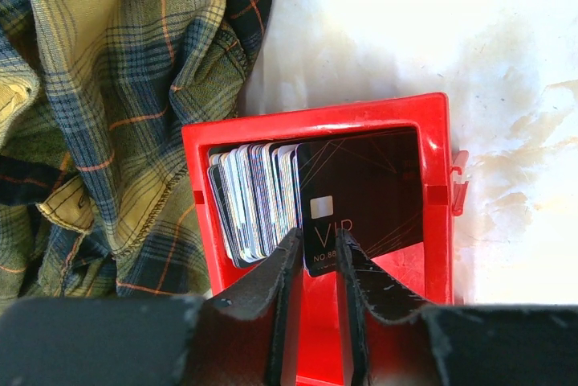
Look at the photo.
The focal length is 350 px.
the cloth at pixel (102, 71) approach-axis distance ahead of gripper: 7 cm.
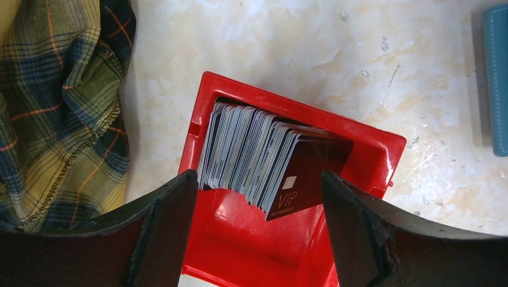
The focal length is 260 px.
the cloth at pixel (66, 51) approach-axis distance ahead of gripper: 8 cm.
